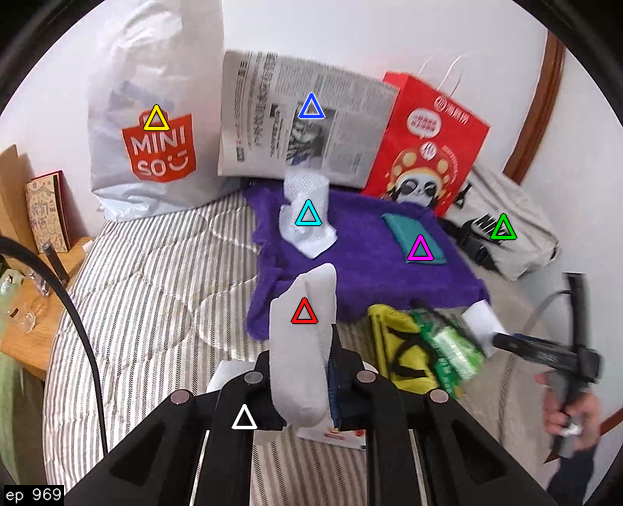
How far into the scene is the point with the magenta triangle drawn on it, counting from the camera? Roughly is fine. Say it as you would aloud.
Thirty-seven centimetres
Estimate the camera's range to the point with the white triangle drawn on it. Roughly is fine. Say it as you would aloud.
Six centimetres
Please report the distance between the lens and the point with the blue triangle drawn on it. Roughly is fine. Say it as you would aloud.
Twenty-nine centimetres
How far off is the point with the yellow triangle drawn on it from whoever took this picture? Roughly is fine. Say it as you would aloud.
Seventeen centimetres
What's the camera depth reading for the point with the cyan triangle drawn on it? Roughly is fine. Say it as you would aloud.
Twenty-nine centimetres
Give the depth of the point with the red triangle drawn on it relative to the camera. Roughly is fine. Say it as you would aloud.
Nine centimetres
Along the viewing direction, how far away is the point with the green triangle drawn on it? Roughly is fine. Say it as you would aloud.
Forty centimetres
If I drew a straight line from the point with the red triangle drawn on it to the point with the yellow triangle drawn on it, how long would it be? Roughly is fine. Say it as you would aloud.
Twenty-five centimetres
